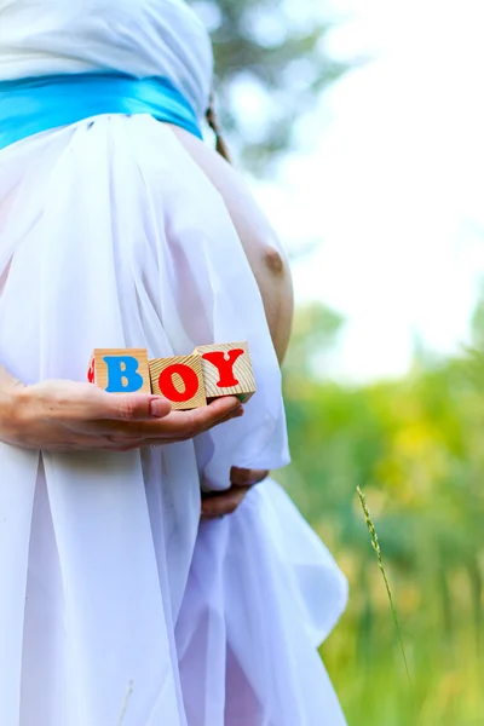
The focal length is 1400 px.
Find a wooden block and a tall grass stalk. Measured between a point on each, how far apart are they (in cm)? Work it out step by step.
Wooden block: pixel (120, 370), depth: about 109.5 cm
Tall grass stalk: pixel (387, 588), depth: about 114.8 cm
Difference across the image: about 28.0 cm
Depth difference = 114.8 - 109.5 = 5.3 cm
Distance = sqrt(difference across the image^2 + depth difference^2) = sqrt(28.0^2 + 5.3^2) = 28.5 cm
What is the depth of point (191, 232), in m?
1.209
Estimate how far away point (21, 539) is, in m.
1.127
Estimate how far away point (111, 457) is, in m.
1.150
